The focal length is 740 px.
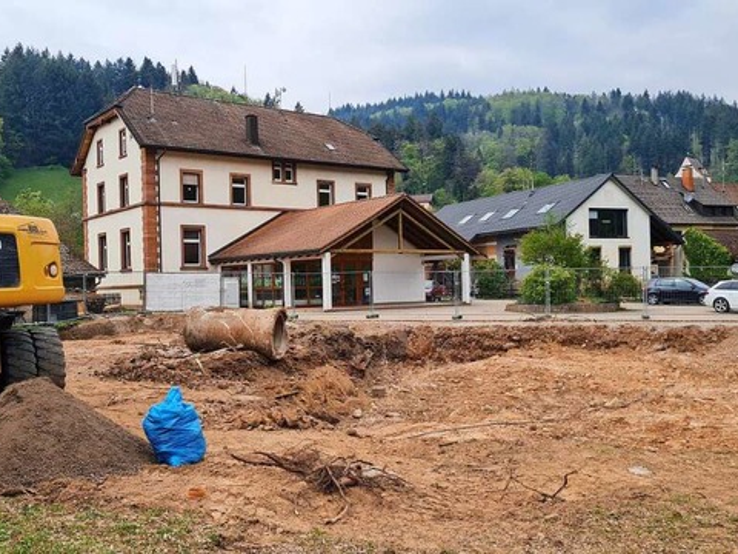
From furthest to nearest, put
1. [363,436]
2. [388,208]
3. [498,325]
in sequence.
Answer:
[388,208]
[498,325]
[363,436]

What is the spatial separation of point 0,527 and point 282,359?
9.62 m

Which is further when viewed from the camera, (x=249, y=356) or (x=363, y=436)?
(x=249, y=356)

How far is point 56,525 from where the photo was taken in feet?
16.2

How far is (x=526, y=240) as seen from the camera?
32374mm

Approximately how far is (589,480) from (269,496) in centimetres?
318

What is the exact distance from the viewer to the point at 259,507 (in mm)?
5700

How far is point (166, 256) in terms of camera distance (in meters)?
33.1

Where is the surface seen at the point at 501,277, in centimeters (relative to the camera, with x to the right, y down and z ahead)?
(668, 4, 3810)

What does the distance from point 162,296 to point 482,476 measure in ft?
72.8

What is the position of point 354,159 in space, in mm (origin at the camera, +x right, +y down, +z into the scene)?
(-801, -6332, 40125)

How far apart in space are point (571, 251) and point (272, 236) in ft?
41.5

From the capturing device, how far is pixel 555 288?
84.2 feet

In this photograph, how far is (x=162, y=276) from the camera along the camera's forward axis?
27.8 m

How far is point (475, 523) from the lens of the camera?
19.1ft

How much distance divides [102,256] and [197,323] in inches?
986

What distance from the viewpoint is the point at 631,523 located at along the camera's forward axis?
5.92 metres

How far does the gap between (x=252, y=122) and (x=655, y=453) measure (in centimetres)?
3092

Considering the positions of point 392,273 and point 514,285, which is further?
point 514,285

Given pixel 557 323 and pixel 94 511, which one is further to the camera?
pixel 557 323

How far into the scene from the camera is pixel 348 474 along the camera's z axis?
21.1 feet

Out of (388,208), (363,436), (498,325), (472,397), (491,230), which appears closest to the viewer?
(363,436)

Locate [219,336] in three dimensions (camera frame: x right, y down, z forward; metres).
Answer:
(-2.92, 1.15, 14.35)
